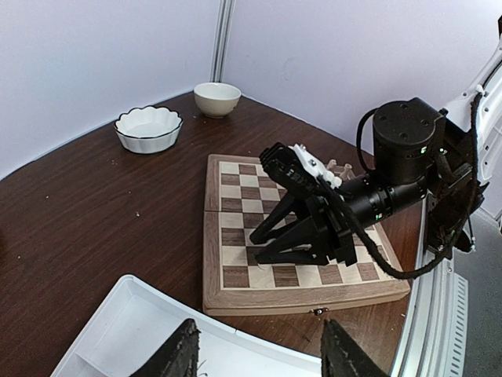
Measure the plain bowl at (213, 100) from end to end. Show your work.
Actual span: about 10.0 cm
Edges: (195, 100), (238, 100)
Span in the image = 238 - 195 = 43 px
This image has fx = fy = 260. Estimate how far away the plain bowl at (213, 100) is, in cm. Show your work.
Depth = focal length * actual span / span in the image = 260 * 10.0 / 43 = 60.5 cm
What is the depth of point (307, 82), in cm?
70.4
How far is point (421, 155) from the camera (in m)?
0.194
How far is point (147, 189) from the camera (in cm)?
41.0
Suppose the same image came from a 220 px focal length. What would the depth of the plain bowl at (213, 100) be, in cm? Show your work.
Depth = focal length * actual span / span in the image = 220 * 10.0 / 43 = 51.2 cm
